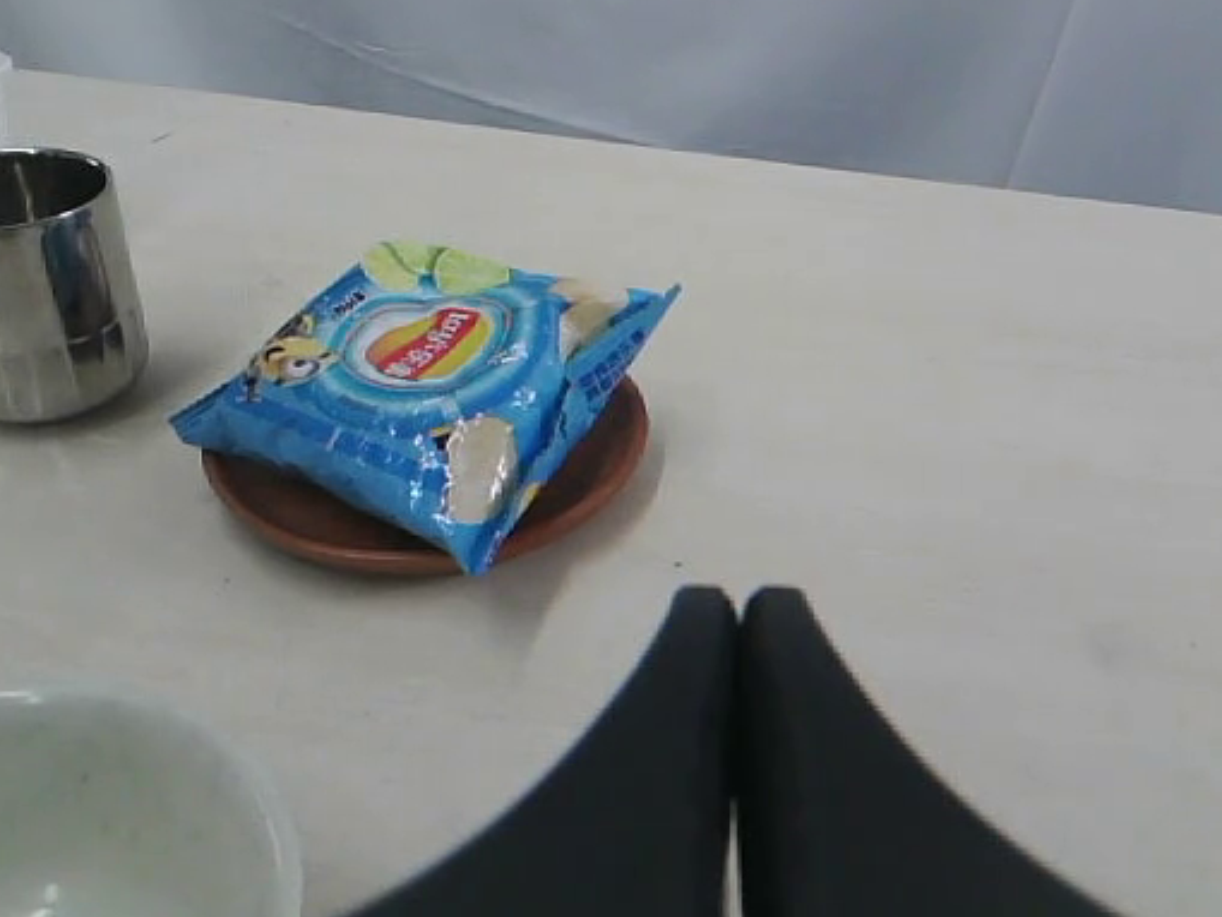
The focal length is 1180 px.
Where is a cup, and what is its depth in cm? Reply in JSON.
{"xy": [37, 284], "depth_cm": 41.2}
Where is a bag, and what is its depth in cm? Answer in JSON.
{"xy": [426, 399], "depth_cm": 38.4}
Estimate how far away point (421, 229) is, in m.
0.612
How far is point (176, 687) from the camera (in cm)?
34.4
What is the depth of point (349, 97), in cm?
94.0
